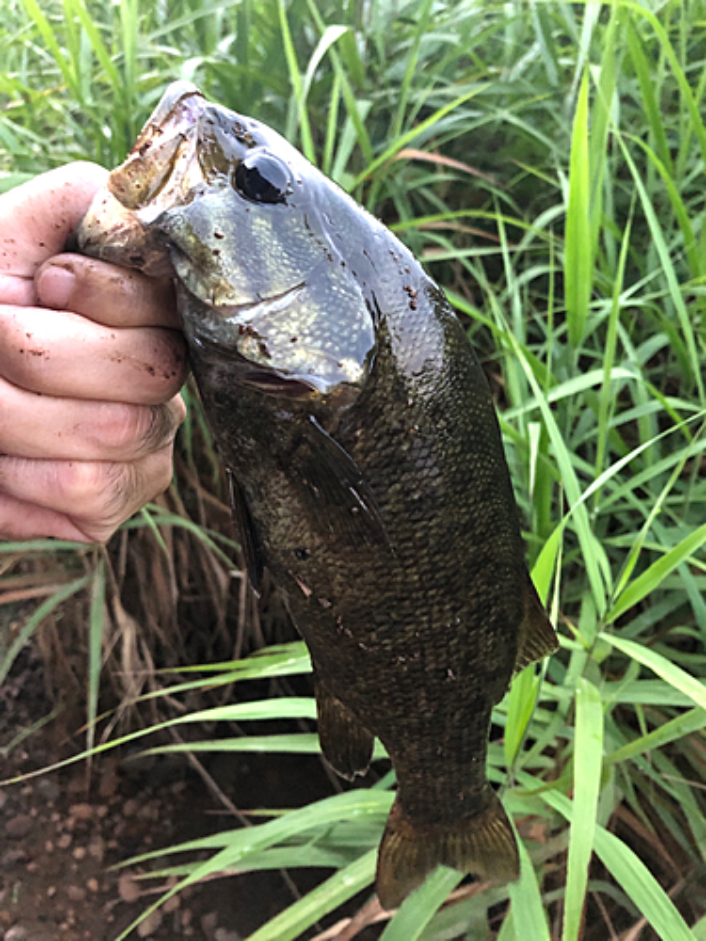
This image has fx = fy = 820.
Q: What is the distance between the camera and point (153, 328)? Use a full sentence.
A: The distance from the camera to point (153, 328) comes out to 341 millimetres.
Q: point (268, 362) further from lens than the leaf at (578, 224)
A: no
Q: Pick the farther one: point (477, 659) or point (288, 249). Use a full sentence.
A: Ranking point (477, 659) and point (288, 249) by depth, the farther comes out as point (477, 659).
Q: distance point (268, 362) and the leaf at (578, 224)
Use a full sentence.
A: As the crow flies, point (268, 362) to the leaf at (578, 224) is 243 millimetres.
